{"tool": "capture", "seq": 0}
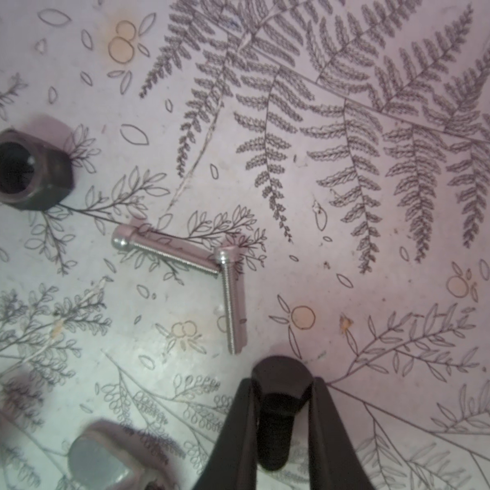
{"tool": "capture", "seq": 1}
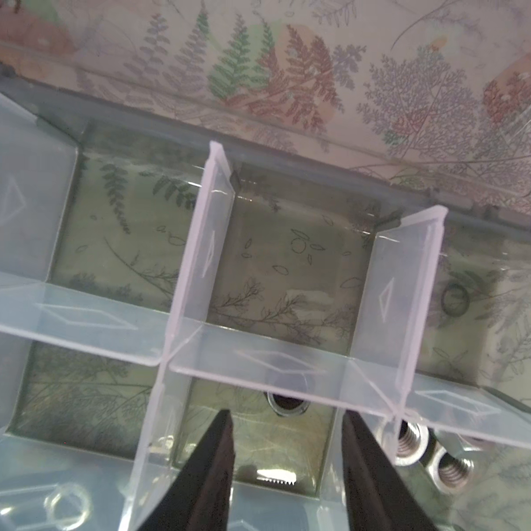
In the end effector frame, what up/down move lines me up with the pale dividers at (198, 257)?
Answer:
Up by 46 mm
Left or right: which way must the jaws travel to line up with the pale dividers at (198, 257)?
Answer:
Left
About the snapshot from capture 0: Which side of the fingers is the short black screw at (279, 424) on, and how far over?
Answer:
Left by 2 mm
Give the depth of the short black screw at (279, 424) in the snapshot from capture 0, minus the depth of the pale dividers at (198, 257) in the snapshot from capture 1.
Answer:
-22 mm
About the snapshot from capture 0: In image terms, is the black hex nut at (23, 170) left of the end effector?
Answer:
Yes
